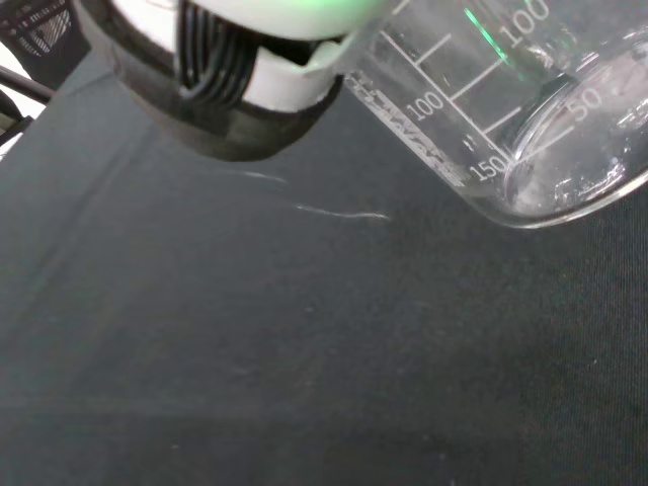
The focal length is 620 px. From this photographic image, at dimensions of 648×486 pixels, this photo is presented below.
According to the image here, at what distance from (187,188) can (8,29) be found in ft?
6.662

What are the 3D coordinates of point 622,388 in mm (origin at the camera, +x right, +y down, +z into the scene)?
(77, 38, 164)

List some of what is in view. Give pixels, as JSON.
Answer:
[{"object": "beaker wall", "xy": [505, 111]}]

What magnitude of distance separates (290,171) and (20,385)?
0.184 m

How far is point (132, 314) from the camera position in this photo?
32.0 centimetres

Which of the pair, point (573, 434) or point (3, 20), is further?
point (3, 20)

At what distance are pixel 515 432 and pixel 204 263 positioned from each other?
0.187m

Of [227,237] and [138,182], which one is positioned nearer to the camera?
[227,237]

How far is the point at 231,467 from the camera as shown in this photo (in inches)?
8.59

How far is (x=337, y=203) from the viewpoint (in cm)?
28.6

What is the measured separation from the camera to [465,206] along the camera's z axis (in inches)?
9.41

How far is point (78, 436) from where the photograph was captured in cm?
27.7

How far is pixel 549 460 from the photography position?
16.2 cm

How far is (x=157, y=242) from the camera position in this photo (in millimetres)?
355

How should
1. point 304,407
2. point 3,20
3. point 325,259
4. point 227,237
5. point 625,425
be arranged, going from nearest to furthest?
point 625,425
point 304,407
point 325,259
point 227,237
point 3,20

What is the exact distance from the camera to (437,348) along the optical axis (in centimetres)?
20.3

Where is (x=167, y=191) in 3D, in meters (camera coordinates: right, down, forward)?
(-0.100, -0.033, 0.391)

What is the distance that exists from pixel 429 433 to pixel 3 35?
2272 millimetres
